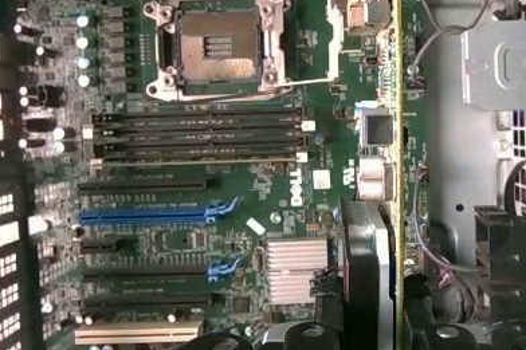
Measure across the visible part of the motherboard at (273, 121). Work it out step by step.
Physical size ≈ 28.3 cm
Edges: (23, 158), (420, 100)
Size in pixels = √((420 − 23)² + (158 − 100)²) = 401 px
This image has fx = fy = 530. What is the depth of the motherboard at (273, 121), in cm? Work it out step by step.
Distance = focal length × physical size ÷ size in pixels = 530 × 28.3 ÷ 401 = 37.4 cm
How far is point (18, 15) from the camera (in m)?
0.37
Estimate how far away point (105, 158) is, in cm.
36.0
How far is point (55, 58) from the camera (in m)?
0.37
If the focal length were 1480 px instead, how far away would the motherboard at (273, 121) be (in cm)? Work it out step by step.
Distance = focal length × physical size ÷ size in pixels = 1480 × 28.3 ÷ 401 = 104.4 cm
